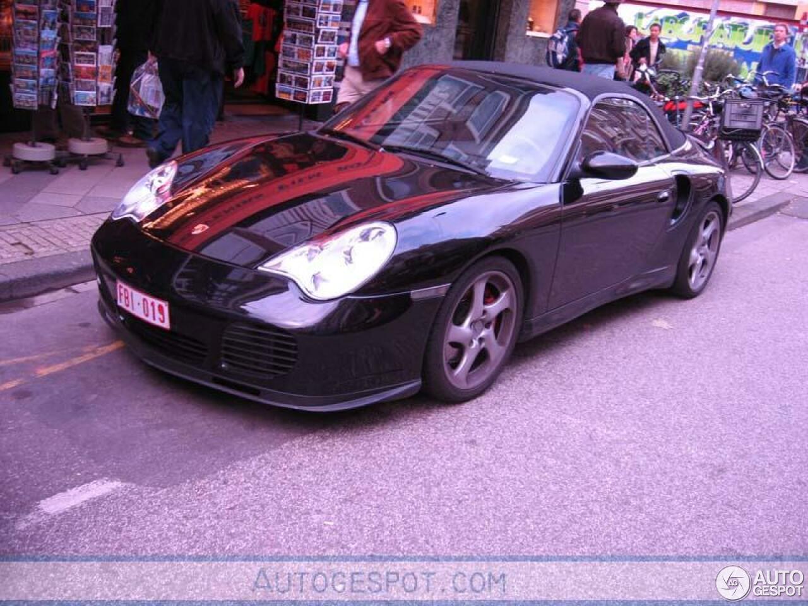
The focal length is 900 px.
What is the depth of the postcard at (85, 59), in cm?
729.3
